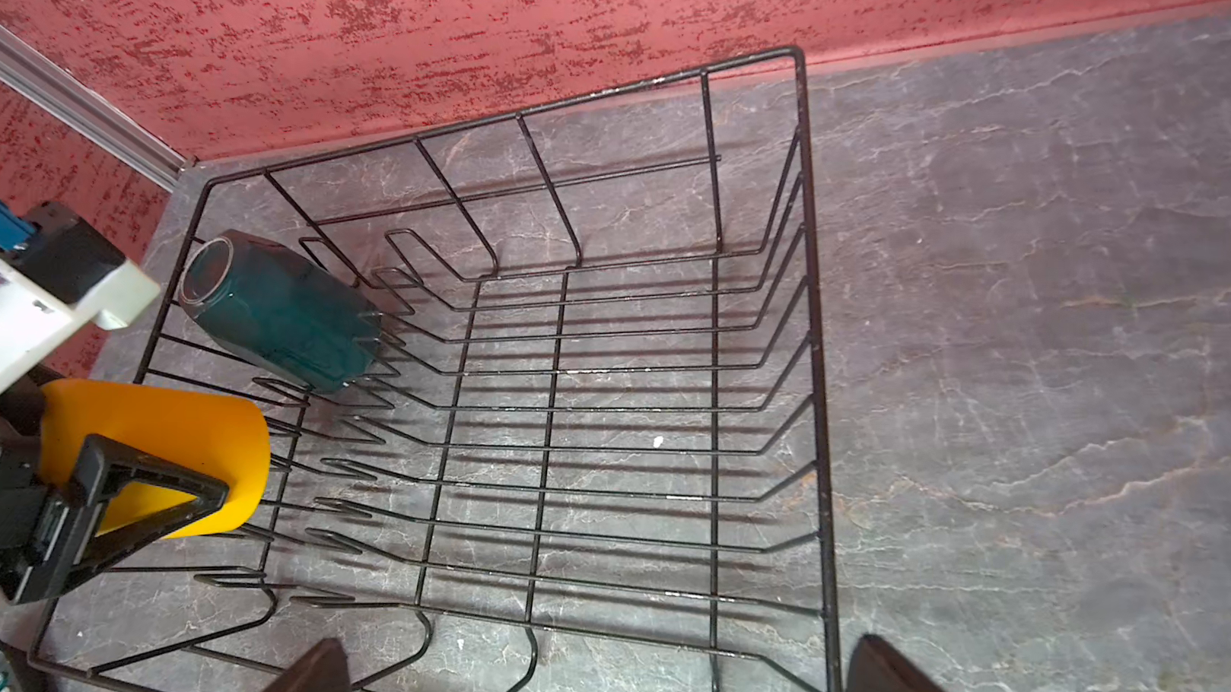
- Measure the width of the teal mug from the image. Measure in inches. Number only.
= 3.0
